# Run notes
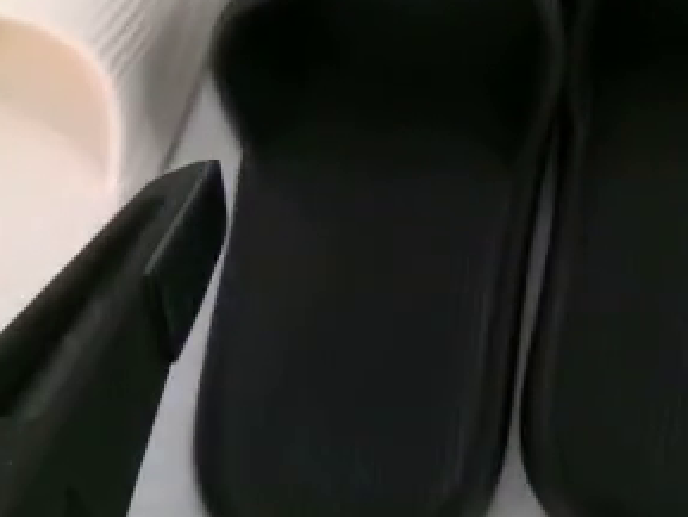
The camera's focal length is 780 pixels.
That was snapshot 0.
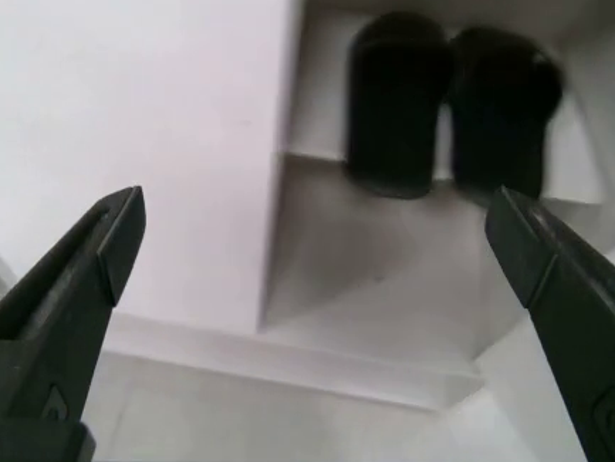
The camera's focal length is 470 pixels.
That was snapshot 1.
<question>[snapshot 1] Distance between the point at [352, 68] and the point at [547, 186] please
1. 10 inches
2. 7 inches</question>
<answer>2</answer>
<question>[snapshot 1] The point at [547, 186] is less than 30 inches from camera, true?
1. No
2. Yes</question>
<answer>2</answer>
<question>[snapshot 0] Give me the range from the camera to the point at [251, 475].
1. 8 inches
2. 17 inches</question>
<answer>1</answer>
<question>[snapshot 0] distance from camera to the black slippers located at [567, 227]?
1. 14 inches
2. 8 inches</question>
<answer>2</answer>
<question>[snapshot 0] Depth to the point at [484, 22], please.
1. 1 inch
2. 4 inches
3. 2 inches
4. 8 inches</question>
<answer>4</answer>
